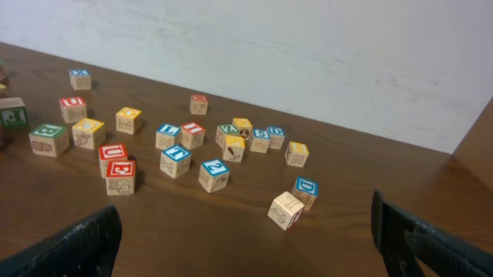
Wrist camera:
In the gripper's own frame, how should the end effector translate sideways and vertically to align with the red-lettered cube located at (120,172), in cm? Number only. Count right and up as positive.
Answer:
-14.5, -8.7
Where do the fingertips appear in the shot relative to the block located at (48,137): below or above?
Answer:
below
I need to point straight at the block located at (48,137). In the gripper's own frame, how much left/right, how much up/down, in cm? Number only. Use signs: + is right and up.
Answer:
-24.7, -5.8
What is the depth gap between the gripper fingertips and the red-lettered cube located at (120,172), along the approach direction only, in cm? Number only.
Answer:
17.4
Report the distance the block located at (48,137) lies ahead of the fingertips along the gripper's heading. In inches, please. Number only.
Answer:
8.3
